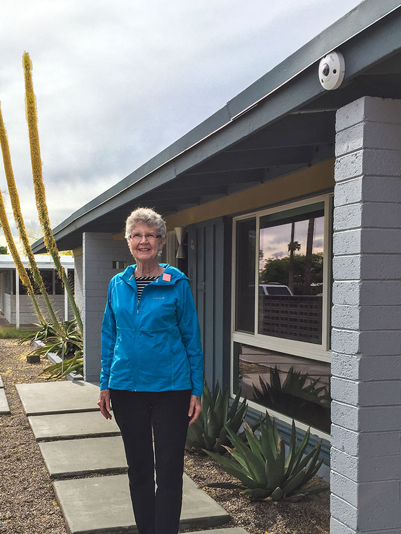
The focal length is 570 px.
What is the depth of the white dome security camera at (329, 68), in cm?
216.0
